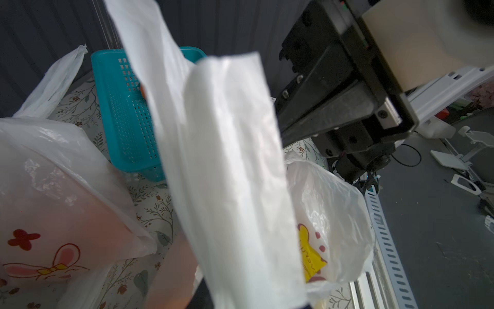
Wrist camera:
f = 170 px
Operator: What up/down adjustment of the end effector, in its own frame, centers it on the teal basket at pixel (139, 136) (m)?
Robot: Shift 0.061 meters down.
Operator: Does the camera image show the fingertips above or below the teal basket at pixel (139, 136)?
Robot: In the camera image, the fingertips are below the teal basket at pixel (139, 136).
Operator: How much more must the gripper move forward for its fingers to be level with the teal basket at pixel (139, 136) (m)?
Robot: Roughly 0.318 meters ahead of the tips.
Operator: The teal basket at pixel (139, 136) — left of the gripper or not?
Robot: yes
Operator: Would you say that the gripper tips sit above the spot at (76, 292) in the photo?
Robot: Yes.
